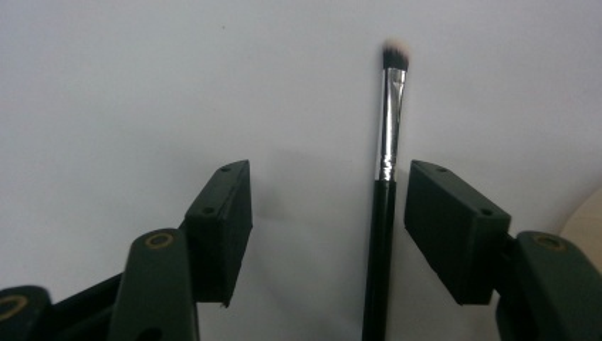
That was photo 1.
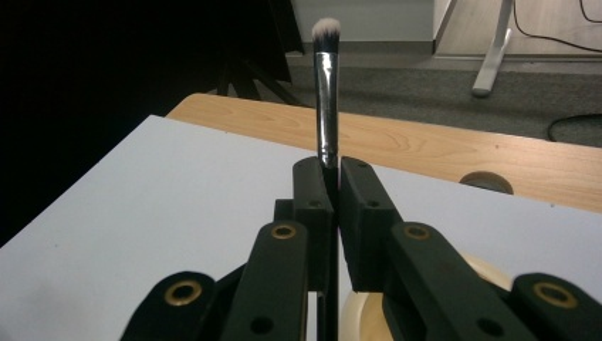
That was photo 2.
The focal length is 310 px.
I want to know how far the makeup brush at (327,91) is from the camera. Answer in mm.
102 mm or so.

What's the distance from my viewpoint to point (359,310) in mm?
About 159 mm.

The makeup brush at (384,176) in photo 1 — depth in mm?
The camera is 106 mm from the makeup brush at (384,176) in photo 1.

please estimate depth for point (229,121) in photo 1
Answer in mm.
It's about 117 mm away.

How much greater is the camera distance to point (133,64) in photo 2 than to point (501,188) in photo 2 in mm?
Roughly 688 mm farther from the camera.

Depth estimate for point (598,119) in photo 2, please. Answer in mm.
Around 1059 mm.

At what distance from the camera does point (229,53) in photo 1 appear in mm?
Maybe 121 mm.

